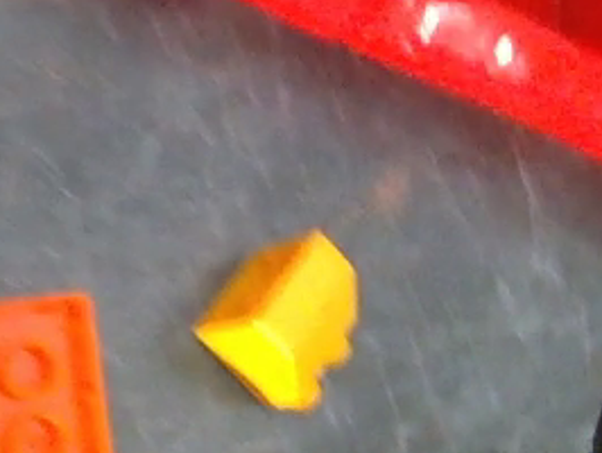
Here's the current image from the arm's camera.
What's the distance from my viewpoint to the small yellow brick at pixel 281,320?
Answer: The camera is 0.222 meters from the small yellow brick at pixel 281,320.
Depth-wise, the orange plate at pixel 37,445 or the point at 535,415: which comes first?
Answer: It looks like the orange plate at pixel 37,445 is nearer.
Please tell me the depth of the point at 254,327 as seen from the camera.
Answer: Roughly 0.220 meters.
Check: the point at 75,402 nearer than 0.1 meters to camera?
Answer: nope
